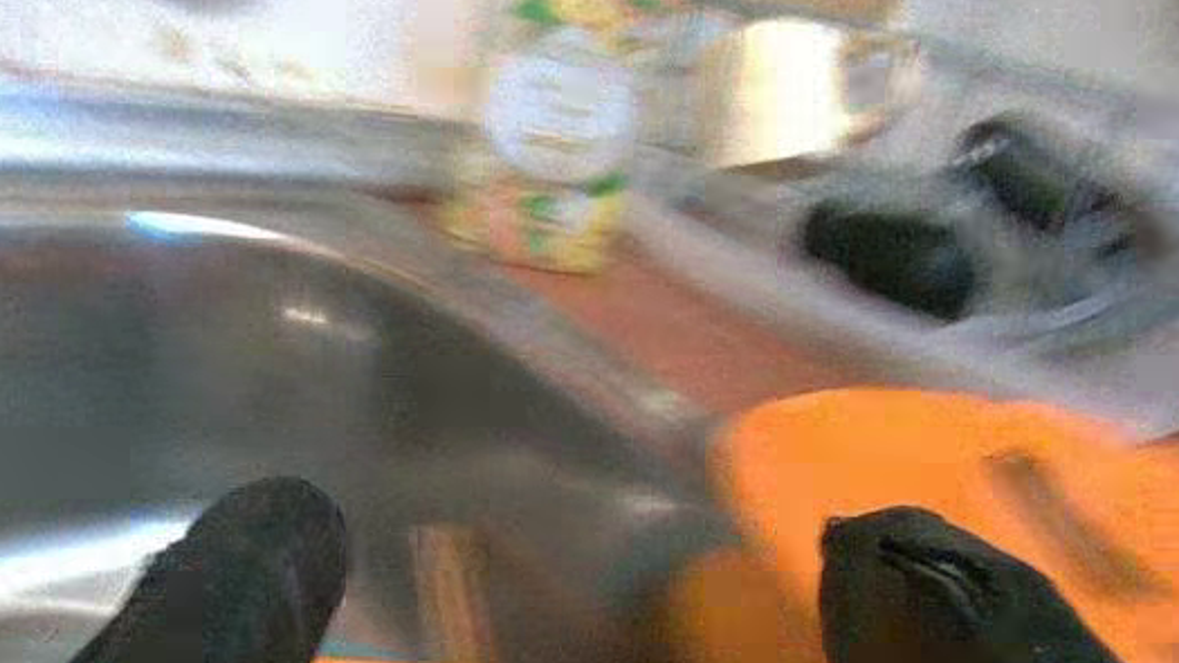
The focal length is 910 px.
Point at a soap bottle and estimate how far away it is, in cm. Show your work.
Position in the image: (582, 19)
Endpoints: (481, 74), (641, 108)
Size in pixels = √((641 - 481)² + (108 - 74)²) = 164 px
True size ≈ 6.8 cm
Distance = focal length · true size / size in pixels = 910 · 6.8 / 164 = 37.7 cm
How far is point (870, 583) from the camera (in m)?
0.09
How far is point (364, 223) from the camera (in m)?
0.38
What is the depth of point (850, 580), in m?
0.09
